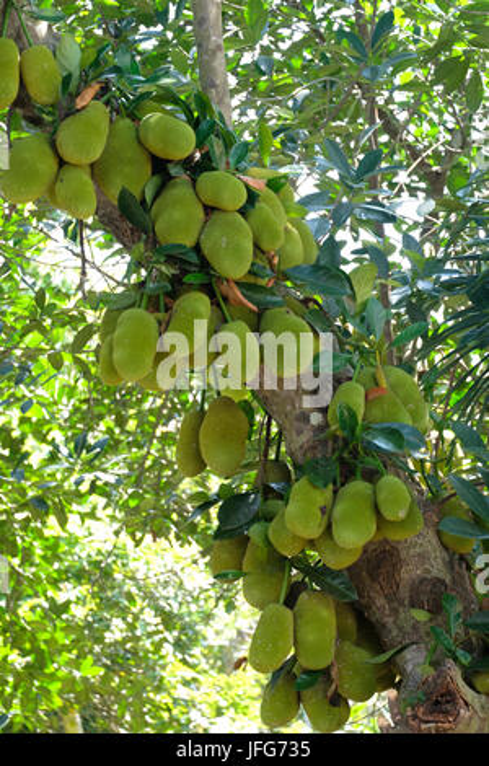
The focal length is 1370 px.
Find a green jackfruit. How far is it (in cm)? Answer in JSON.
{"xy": [123, 162], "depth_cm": 433.1}
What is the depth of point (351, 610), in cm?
443.3
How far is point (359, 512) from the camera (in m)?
4.119
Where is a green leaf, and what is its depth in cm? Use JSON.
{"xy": [328, 581], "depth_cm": 434.0}
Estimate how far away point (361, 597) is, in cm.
436.9
